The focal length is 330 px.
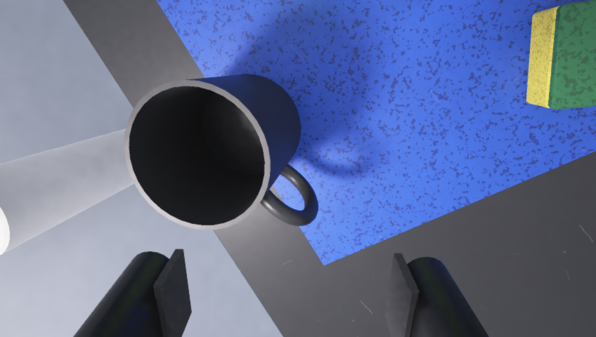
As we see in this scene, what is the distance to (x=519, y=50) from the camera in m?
0.224

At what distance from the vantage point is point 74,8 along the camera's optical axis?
270 millimetres

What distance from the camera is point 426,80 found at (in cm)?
24.0

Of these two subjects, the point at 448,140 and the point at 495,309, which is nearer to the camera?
the point at 448,140

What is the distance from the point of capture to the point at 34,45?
1.973 ft

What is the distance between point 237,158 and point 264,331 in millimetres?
688

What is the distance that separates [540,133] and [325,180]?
0.520ft

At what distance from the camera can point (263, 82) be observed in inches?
9.23

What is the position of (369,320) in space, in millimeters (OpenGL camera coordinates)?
(66, -142, -310)

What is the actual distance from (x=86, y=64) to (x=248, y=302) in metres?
0.647

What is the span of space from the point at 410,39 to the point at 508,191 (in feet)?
0.448

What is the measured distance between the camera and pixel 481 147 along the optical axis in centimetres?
24.7

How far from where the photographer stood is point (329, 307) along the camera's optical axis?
314 millimetres

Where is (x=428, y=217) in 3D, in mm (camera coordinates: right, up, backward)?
(106, -40, -271)

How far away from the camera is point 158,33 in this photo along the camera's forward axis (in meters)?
0.264

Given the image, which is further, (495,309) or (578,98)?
(495,309)

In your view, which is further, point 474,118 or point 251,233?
point 251,233
